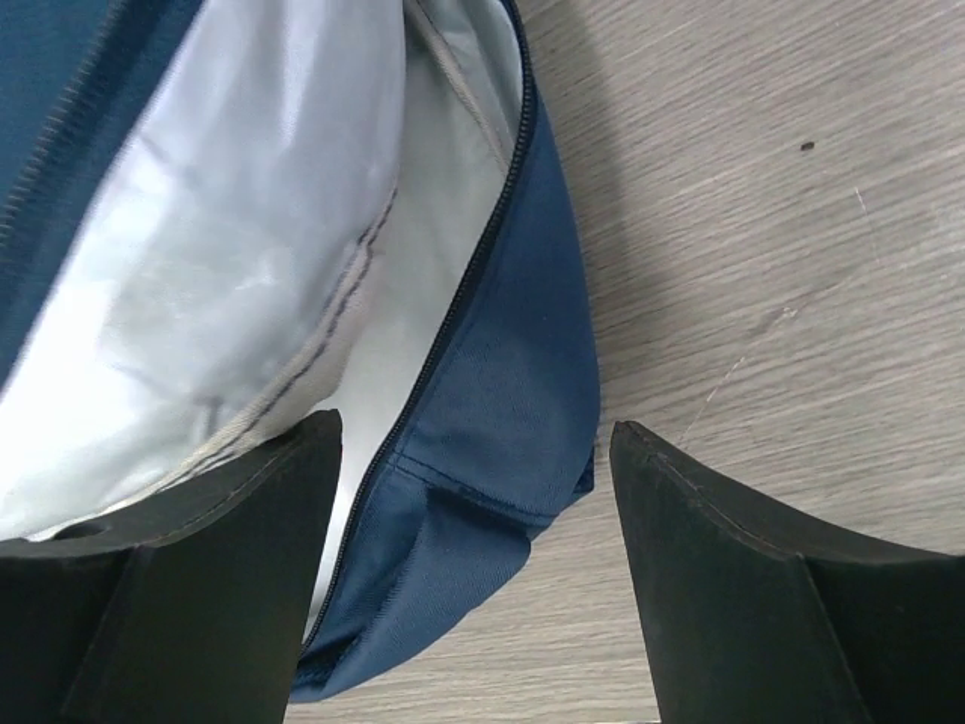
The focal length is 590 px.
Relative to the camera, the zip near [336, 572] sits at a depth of 20.6 centimetres.
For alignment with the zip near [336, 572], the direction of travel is left.
